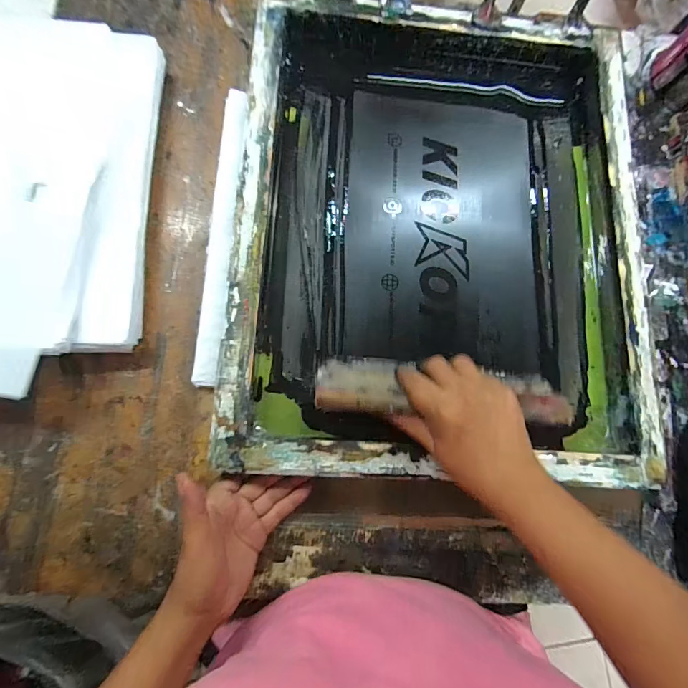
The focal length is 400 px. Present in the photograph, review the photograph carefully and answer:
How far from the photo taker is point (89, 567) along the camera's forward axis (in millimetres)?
402

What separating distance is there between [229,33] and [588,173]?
494 mm

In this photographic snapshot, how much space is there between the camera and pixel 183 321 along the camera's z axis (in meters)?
0.44

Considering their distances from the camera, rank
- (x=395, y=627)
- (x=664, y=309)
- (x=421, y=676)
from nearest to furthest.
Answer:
(x=421, y=676) < (x=395, y=627) < (x=664, y=309)

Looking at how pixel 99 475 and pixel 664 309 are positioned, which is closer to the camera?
pixel 99 475

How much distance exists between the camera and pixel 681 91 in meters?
0.52

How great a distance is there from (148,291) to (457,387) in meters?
0.34

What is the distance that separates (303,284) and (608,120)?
42.5 cm

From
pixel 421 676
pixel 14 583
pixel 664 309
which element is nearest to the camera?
pixel 421 676

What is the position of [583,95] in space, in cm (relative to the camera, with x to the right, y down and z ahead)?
(31.4, -32.6, 51.0)

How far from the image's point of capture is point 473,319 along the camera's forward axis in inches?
18.64

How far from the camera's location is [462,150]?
49.7 cm

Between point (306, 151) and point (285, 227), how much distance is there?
0.340 ft

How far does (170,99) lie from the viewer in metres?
0.49

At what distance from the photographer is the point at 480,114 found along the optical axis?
1.659 ft

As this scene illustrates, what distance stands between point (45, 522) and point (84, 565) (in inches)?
2.29

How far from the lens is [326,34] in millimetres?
485

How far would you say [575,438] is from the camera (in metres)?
0.45

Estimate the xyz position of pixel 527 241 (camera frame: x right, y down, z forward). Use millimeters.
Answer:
(223, -125, 480)

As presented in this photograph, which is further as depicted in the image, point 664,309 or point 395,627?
point 664,309

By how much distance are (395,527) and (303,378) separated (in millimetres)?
186

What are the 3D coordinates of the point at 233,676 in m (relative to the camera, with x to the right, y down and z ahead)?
(-0.069, 0.210, 0.260)

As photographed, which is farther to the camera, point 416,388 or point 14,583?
point 14,583
